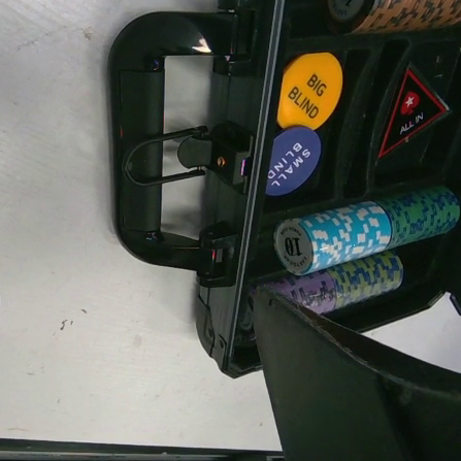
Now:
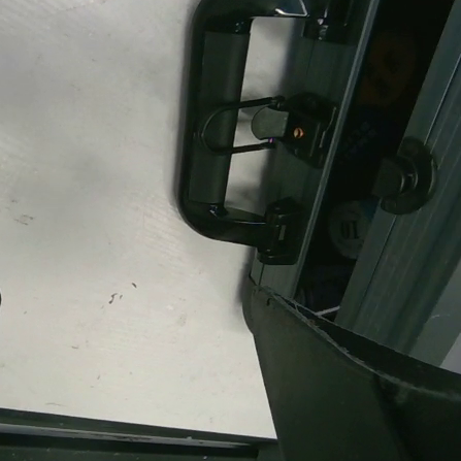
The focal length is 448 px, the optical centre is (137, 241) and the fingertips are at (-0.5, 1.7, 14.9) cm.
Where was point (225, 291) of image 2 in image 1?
[176, 312]
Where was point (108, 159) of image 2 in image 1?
[42, 194]
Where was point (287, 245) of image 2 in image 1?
[225, 268]
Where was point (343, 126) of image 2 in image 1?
[262, 153]
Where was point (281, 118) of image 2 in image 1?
[205, 147]
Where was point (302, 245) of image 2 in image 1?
[238, 268]
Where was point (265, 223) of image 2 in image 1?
[200, 247]
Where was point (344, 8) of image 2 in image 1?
[249, 45]
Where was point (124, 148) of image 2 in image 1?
[56, 183]
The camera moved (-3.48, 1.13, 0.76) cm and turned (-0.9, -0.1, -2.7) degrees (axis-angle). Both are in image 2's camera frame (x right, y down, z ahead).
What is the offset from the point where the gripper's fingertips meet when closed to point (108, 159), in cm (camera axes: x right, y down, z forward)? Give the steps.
Match in image 1: (42, 194)
Lens distortion: small
Corrected for the turn = (42, 194) rotated by (0.9, 0.1, 2.7) degrees = (45, 182)
Disparity in x = 45 − 108 = -63 px
Pixels from centre = 45 − 137 = -92 px
Depth = (focal length × move right − pixels from centre × move ahead) ÷ disparity = (448 × (-3.48) − (-92) × 0.76) ÷ (-63) = (-1559.04 − (-69.92)) ÷ (-63) = -1489.12 ÷ (-63) = 23.6 cm
Right of the camera = (x − centre x) × depth ÷ focal length = (108 − 137) × 23.6 ÷ 448 = -1.5 cm
Down from the camera = (y − centre y) × depth ÷ focal length = (159 − 241) × 23.6 ÷ 448 = -4.3 cm
Offset = (right, down, depth) − fingertips = (-1.5, -4.3, 23.6) − (-0.5, 1.7, 14.9) = (-1.0, -6.0, 8.7) cm
If I closed now, would that point be between the fingertips? no
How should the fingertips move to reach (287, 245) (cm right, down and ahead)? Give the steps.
Match in image 1: (225, 268)
Lens distortion: small
Corrected for the turn = (225, 268) rotated by (0.9, 0.1, 2.7) degrees = (225, 265)
Disparity in x = 225 − 287 = -62 px
Pixels from centre = 225 − 137 = 88 px
Depth = (focal length × move right − pixels from centre × move ahead) ÷ disparity = (448 × (-3.48) − 88 × 0.76) ÷ (-62) = (-1559.04 − 66.88) ÷ (-62) = -1625.92 ÷ (-62) = 26.2 cm
Right of the camera = (x − centre x) × depth ÷ focal length = (287 − 137) × 26.2 ÷ 448 = 8.8 cm
Down from the camera = (y − centre y) × depth ÷ focal length = (245 − 241) × 26.2 ÷ 448 = 0.2 cm
Offset = (right, down, depth) − fingertips = (8.8, 0.2, 26.2) − (-0.5, 1.7, 14.9) = (9.3, -1.5, 11.3) cm
If I closed now, would that point be between the fingertips? no
